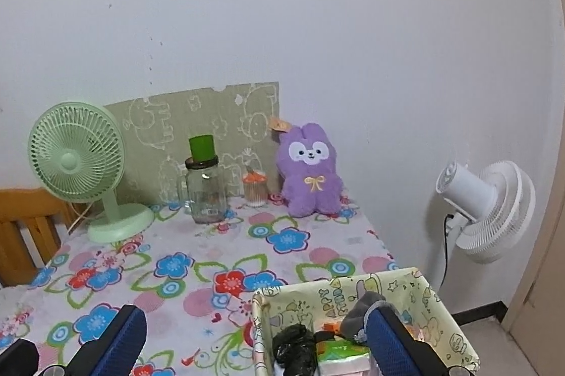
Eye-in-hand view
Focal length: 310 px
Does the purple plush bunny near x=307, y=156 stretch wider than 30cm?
No.

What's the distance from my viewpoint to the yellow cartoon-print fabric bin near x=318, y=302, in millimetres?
330mm.

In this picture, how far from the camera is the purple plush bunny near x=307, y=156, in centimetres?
66.1cm.

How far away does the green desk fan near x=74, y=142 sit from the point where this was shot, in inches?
19.3in.

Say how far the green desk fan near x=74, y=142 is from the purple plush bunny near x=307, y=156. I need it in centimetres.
47.8cm.

